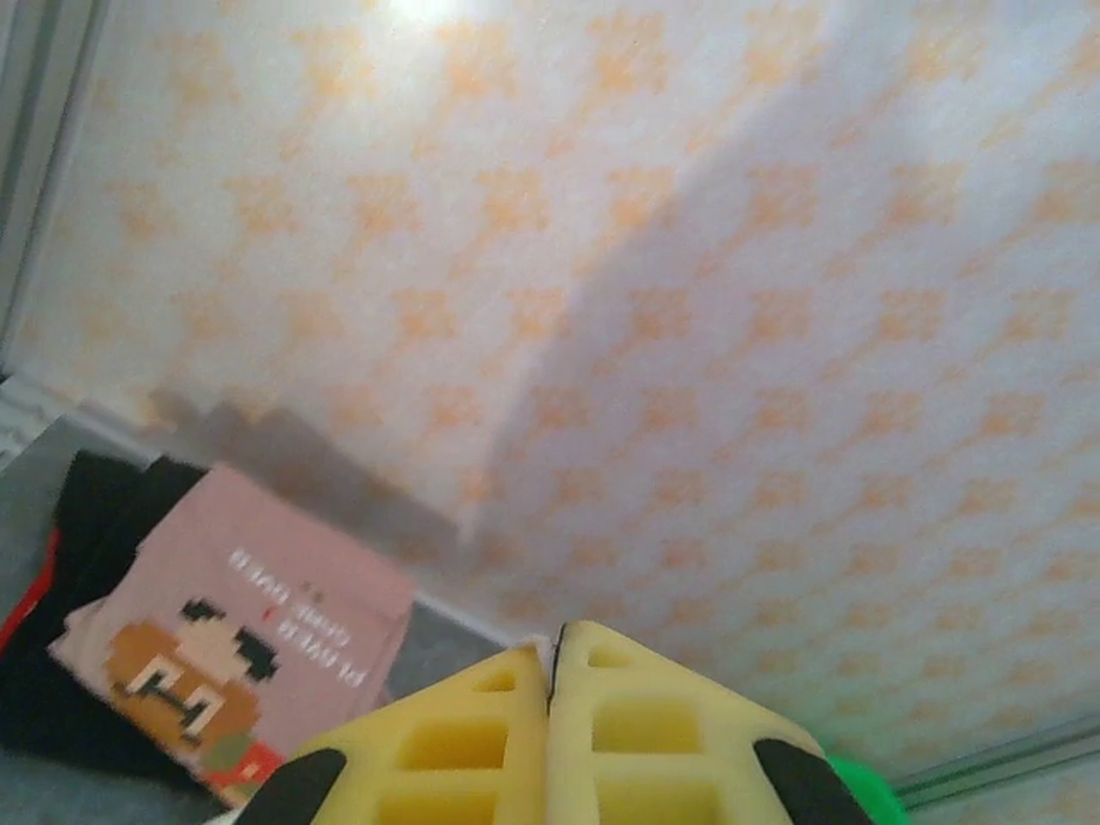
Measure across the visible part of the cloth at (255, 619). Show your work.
Real size ≈ 19.7 cm
Endpoints: (157, 740), (330, 529)
Size in pixels = √((330 − 157)² + (740 − 529)²) = 273 px
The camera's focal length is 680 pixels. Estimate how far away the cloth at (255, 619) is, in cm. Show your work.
Depth = focal length × real size / size in pixels = 680 × 19.7 / 273 = 49.1 cm
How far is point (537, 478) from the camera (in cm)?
64.6
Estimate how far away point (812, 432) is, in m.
0.585
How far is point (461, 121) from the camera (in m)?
0.450
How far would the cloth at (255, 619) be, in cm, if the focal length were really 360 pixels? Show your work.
Depth = focal length × real size / size in pixels = 360 × 19.7 / 273 = 26.0 cm
